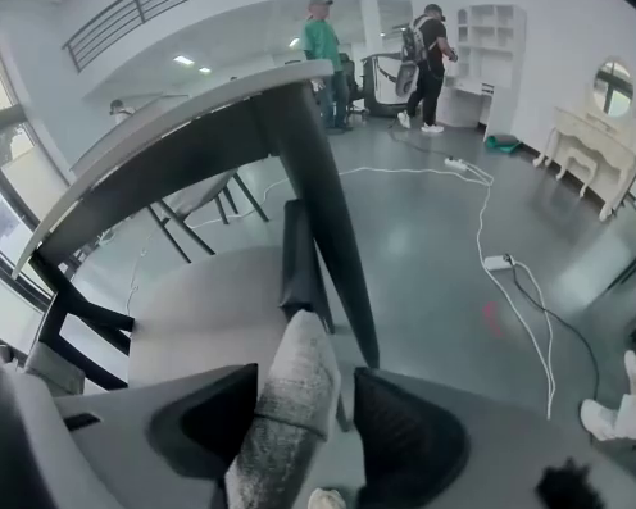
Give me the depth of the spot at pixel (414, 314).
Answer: 68.4 centimetres or so.
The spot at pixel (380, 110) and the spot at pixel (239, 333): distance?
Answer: Around 383.6 centimetres, point to point.
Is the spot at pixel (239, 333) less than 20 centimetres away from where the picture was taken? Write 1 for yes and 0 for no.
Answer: 0
